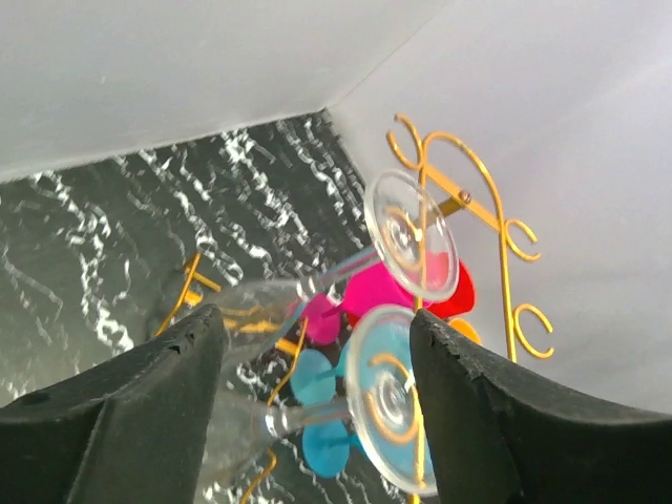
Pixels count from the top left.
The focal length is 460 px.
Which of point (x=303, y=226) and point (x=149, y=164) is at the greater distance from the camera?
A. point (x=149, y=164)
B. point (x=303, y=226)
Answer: B. point (x=303, y=226)
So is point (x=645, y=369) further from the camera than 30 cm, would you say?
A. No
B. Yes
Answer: B. Yes
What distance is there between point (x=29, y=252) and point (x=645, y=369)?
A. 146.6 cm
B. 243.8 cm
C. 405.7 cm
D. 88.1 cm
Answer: D. 88.1 cm
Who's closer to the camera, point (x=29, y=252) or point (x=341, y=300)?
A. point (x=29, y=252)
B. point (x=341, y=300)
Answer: A. point (x=29, y=252)
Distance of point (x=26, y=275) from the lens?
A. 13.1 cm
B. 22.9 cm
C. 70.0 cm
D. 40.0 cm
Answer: D. 40.0 cm
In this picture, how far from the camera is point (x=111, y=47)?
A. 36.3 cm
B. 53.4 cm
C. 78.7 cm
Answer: A. 36.3 cm
